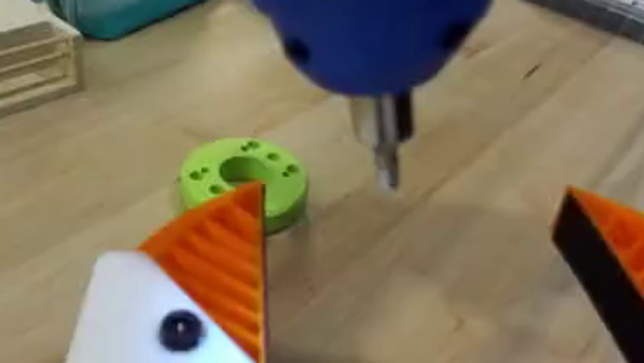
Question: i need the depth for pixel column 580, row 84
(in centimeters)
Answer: Pixel column 580, row 84 sits about 68.2 centimeters away.

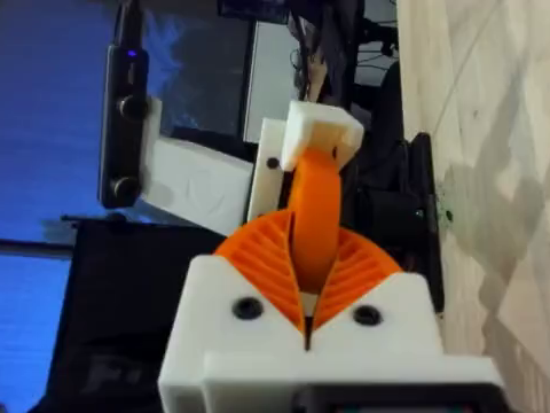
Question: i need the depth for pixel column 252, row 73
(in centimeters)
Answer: Pixel column 252, row 73 sits about 297.2 centimeters away.

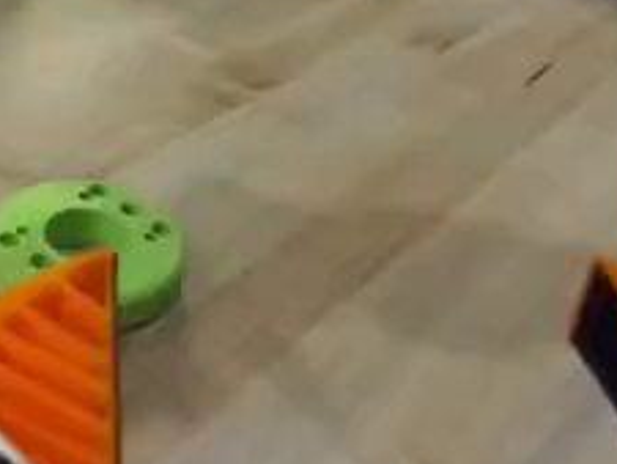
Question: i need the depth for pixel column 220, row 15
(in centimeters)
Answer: Pixel column 220, row 15 sits about 68.5 centimeters away.

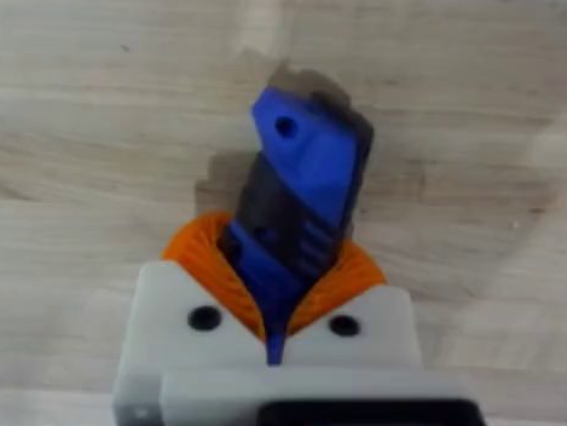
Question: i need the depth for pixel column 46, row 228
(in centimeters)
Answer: Pixel column 46, row 228 sits about 20.2 centimeters away.

